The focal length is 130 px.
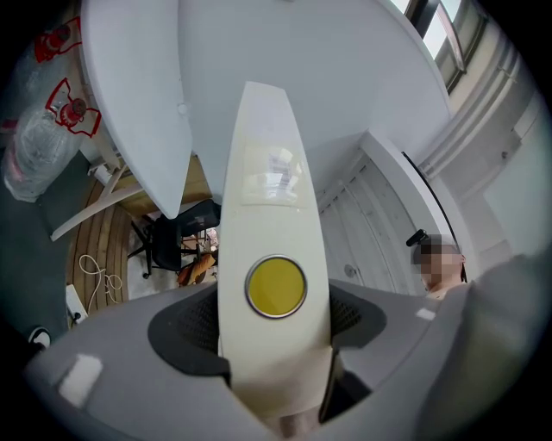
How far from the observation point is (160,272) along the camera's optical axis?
1.28 metres

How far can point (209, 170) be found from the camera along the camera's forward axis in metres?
1.04

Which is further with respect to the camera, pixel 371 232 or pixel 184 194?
pixel 371 232

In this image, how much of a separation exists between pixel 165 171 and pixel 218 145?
73.4 cm

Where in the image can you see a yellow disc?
(274, 287)

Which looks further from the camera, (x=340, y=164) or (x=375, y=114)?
(x=340, y=164)

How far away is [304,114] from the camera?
2.658 feet

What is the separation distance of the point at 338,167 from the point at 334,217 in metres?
0.98

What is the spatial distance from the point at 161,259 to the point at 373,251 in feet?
8.13

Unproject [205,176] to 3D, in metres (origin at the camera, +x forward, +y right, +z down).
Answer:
(1.087, -0.650, -0.402)

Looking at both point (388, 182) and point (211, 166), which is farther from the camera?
point (388, 182)

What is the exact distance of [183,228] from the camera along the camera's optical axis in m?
1.36

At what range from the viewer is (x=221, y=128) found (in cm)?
75.4

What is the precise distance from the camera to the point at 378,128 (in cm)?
103.0

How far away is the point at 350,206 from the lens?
1841 mm

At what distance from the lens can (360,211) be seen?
5.490 feet

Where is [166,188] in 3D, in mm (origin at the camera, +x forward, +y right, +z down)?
(287, -299, -85)

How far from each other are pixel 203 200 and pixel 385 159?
1965 millimetres
